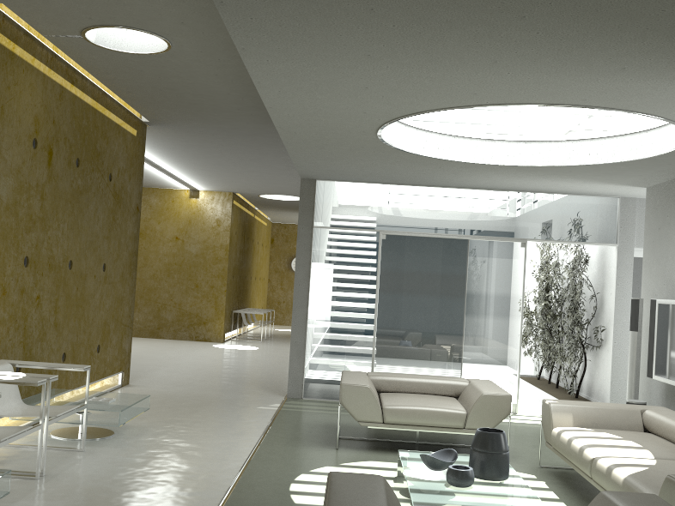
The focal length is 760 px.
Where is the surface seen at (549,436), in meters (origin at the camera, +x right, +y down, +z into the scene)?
(1.68, 1.46, 6.06)

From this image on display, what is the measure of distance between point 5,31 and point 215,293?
36.2 feet

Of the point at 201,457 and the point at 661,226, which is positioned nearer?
the point at 201,457

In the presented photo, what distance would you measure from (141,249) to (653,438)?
12.9 m

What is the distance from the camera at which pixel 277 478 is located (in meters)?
5.43

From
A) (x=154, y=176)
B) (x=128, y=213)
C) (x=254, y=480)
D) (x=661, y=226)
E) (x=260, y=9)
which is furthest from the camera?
(x=154, y=176)

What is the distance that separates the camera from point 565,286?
37.5 ft

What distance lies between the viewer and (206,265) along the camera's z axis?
16551 millimetres

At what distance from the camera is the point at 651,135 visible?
21.8ft

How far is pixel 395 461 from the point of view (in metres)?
6.21

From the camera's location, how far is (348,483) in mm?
3223

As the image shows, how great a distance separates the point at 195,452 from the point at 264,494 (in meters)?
1.26

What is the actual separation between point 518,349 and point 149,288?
31.7 feet

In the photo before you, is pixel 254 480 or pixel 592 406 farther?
pixel 592 406

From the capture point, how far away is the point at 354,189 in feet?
30.8

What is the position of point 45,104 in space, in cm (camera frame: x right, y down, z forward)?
(-253, -129, 660)

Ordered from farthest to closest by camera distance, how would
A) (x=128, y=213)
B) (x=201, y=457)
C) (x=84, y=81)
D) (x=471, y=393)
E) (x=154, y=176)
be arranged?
(x=154, y=176) → (x=128, y=213) → (x=84, y=81) → (x=471, y=393) → (x=201, y=457)

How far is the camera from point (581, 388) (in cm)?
1033

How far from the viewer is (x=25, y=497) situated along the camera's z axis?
15.1 feet

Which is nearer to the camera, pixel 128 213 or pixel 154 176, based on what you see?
pixel 128 213

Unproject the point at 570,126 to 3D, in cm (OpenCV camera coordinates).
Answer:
(210, -114, 691)

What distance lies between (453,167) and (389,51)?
12.7 feet

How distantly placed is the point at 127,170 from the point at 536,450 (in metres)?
5.53
